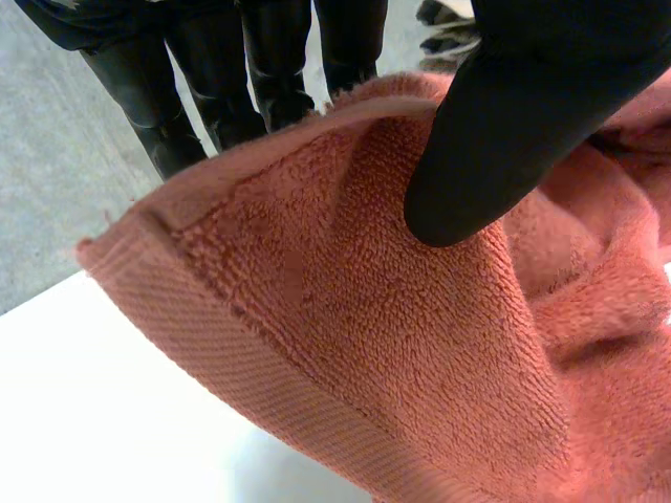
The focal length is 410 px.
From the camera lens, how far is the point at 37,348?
1.341ft

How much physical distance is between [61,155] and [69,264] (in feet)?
0.510

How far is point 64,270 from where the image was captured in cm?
59.4

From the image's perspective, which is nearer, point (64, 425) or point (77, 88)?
point (64, 425)

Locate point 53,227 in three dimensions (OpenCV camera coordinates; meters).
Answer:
(-0.400, -0.039, 0.577)

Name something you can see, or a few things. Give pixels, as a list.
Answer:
- towel [356, 346]

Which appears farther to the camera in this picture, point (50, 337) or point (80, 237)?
point (80, 237)

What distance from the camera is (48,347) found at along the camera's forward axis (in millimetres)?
398

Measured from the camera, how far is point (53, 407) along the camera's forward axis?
0.303m

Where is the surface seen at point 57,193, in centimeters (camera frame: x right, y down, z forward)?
(-39.2, -8.7, 57.2)

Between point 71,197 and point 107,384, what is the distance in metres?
0.392

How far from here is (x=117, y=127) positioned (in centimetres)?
60.4

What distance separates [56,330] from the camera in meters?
0.429

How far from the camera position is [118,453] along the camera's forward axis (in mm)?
240

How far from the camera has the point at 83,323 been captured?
42.0 centimetres

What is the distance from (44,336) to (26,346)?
0.018m

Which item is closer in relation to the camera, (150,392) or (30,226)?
(150,392)
